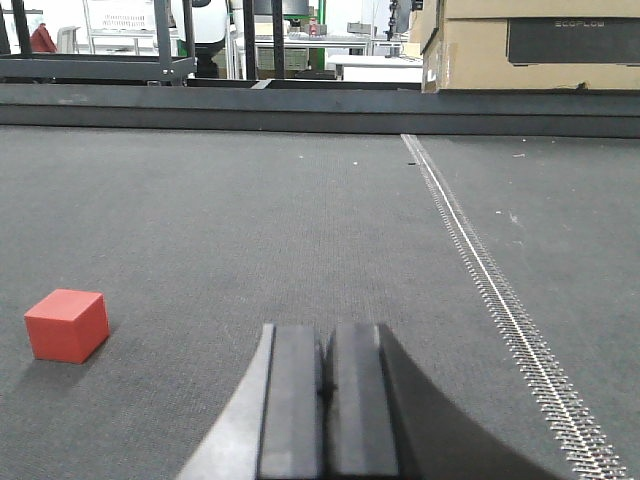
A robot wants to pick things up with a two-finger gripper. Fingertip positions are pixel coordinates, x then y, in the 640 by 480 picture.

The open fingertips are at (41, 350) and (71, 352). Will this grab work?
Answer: No

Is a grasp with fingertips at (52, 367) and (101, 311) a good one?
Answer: Yes

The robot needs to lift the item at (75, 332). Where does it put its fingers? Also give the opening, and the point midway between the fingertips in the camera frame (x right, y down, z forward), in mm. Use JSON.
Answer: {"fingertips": [[24, 345], [89, 357]], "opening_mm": 50, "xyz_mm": [-174, 85, 328]}

